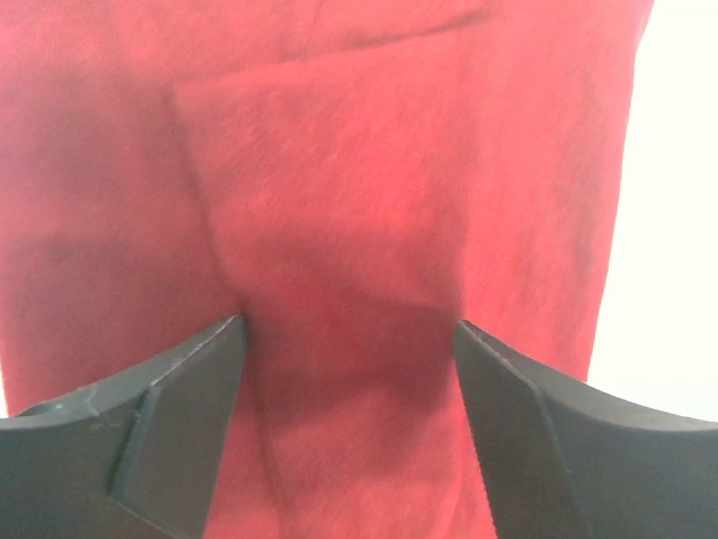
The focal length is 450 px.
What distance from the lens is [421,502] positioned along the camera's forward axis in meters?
0.171

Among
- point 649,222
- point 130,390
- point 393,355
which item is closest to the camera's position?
point 130,390

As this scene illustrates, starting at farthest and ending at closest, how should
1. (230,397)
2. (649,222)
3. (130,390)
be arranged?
(649,222)
(230,397)
(130,390)

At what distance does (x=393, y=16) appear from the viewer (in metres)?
0.143

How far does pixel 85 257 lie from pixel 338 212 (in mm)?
82

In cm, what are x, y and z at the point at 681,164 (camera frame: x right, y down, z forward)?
(13.1, -4.3, 18.2)

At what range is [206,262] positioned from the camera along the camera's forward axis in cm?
14.4

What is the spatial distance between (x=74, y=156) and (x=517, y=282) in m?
0.156

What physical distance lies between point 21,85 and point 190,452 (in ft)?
0.381

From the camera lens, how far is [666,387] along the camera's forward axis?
202 mm

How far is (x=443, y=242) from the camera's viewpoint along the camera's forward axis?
15.3cm

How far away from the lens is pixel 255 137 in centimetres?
13.9

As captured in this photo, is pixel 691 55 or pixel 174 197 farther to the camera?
pixel 691 55

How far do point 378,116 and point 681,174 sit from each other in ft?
0.430

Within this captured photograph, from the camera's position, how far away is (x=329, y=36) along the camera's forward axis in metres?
0.141

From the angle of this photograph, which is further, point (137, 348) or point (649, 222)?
point (649, 222)

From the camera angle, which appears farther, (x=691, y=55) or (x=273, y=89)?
(x=691, y=55)

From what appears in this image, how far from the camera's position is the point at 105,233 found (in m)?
0.139

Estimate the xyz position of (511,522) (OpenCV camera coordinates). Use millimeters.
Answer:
(33, 55, 96)

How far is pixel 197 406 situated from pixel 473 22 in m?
0.145

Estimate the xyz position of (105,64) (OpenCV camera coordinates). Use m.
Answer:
(-0.076, -0.061, 0.131)

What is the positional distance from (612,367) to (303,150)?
0.160m

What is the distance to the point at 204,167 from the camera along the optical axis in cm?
13.8
